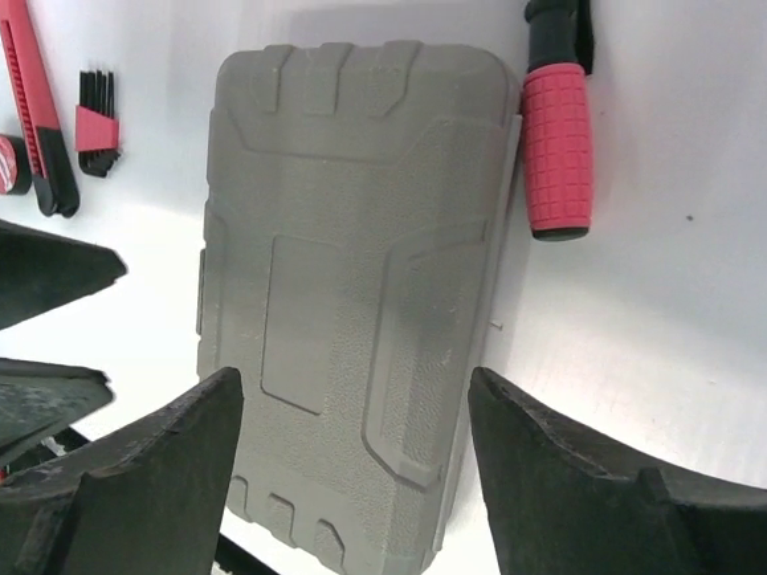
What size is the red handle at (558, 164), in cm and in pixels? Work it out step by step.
True span ~ 5.6 cm
Edges: (552, 65), (563, 239)
Apparent span = sqrt((563 - 552)**2 + (239 - 65)**2) = 174 px
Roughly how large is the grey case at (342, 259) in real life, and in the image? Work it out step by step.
True span ~ 19.2 cm
Edges: (295, 546), (377, 47)
Apparent span = sqrt((377 - 295)**2 + (546 - 47)**2) = 506 px
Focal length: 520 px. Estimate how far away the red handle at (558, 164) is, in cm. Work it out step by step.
Distance from the camera = focal length * true span / apparent span = 520 * 5.6 / 174 = 16.7 cm
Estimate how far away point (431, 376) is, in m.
0.175
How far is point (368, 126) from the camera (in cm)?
17.2
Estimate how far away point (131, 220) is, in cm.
31.5
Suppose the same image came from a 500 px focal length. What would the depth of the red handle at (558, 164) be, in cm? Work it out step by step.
Distance from the camera = focal length * true span / apparent span = 500 * 5.6 / 174 = 16.1 cm
